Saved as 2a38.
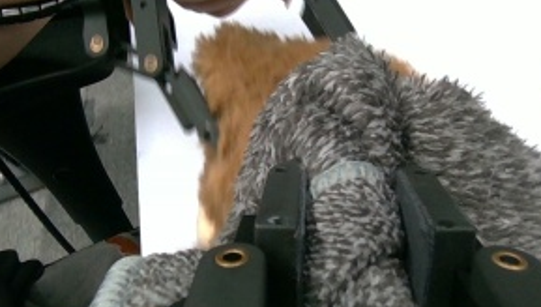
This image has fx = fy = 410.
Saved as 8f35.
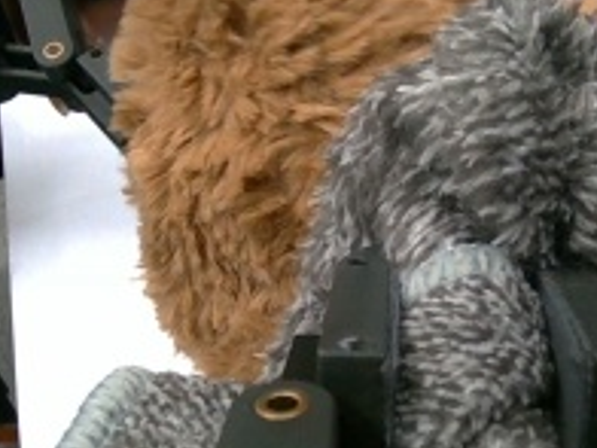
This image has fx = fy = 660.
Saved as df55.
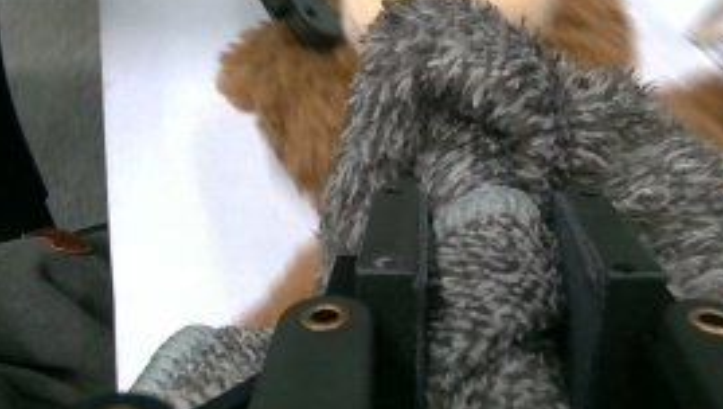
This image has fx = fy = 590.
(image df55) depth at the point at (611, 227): 80 millimetres
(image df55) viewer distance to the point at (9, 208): 506 millimetres
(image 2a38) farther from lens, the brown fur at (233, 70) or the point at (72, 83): the point at (72, 83)
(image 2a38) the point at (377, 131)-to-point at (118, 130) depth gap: 1325 millimetres
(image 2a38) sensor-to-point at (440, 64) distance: 306 millimetres
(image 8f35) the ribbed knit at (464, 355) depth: 76 millimetres
